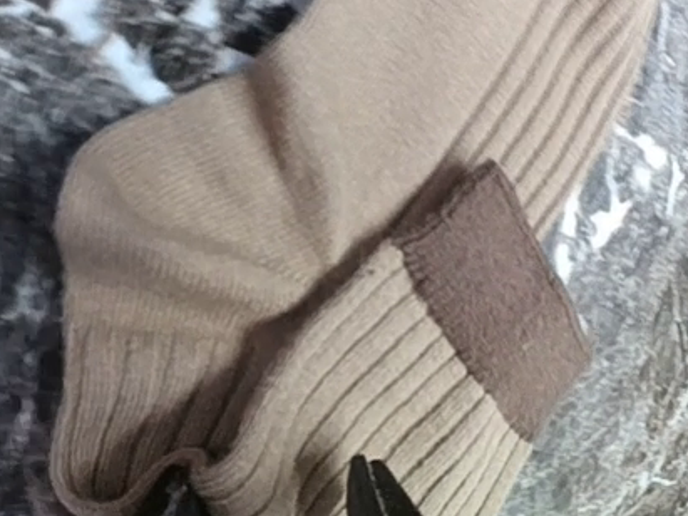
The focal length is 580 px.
> The tan sock seen at (268, 319) closer than 50 mm to the fingertips? Write 1 for yes and 0 for no.
1
